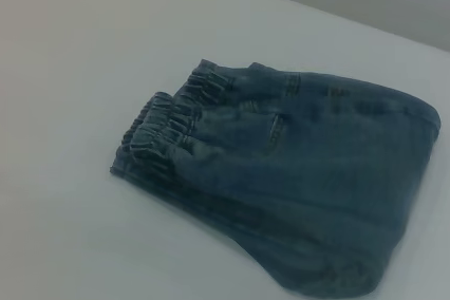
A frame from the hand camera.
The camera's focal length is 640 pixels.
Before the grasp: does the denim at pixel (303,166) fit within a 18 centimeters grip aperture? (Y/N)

N.

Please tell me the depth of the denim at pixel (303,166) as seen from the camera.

About 54 centimeters.

